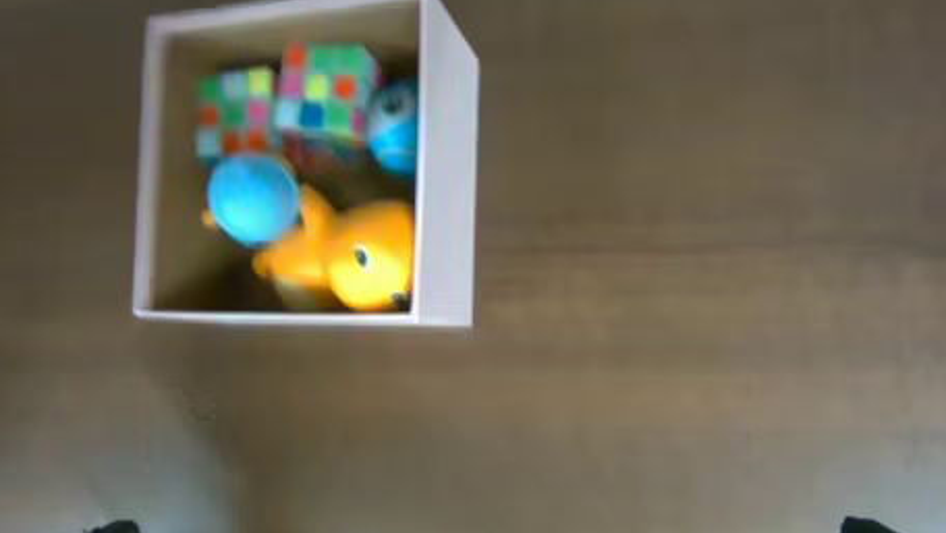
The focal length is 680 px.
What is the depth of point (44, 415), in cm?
55.6
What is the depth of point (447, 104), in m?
0.401
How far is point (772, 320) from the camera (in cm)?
40.4
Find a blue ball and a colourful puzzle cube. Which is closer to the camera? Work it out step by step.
Blue ball: at (254, 183), depth ≈ 40.7 cm
Colourful puzzle cube: at (235, 119), depth ≈ 44.9 cm
Depths: 40.7 < 44.9
Closer: blue ball
